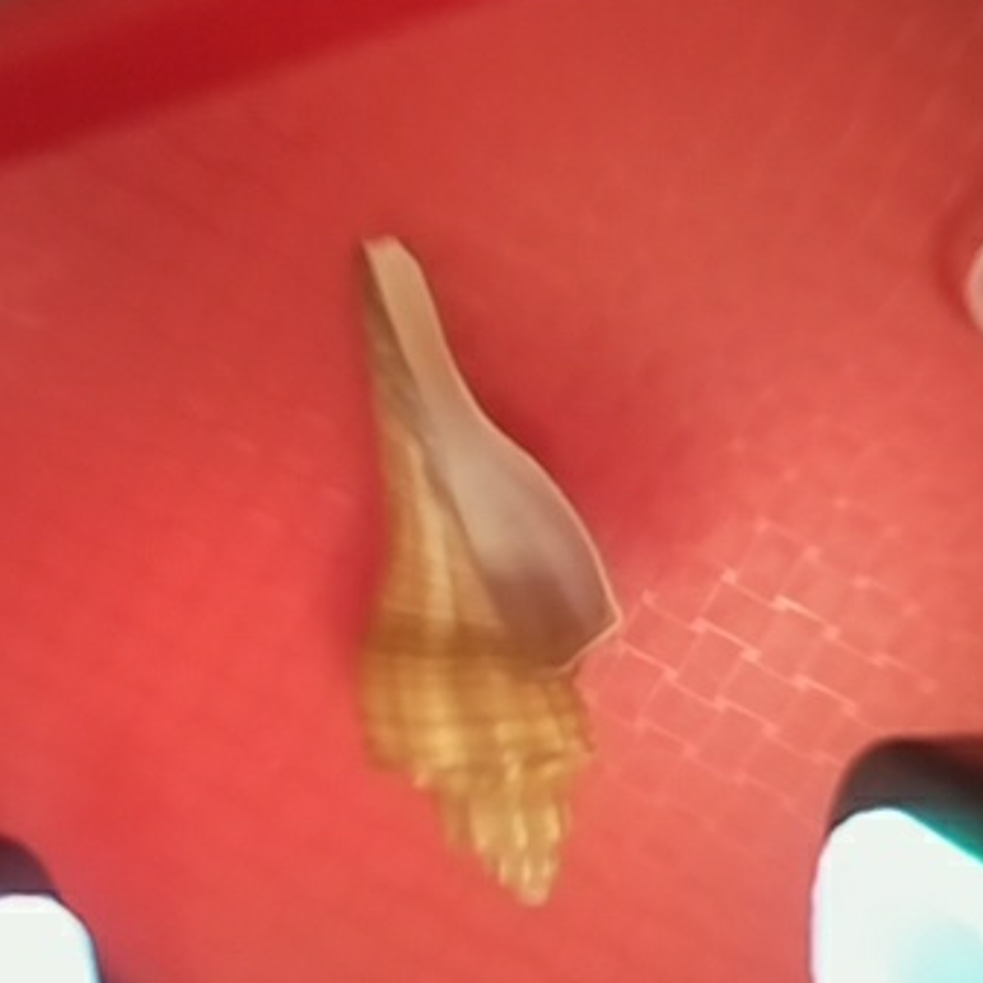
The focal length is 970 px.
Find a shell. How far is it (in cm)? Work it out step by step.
Position in the image: (471, 596)
Edge pixels: (380, 571), (602, 571)
Span in pixels = 602 - 380 = 222 px
Real span ≈ 2.6 cm
Distance = focal length × real span / span in pixels = 970 × 2.6 / 222 = 11.4 cm
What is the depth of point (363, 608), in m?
0.13
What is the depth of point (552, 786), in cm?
10.6
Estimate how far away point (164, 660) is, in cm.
13.7
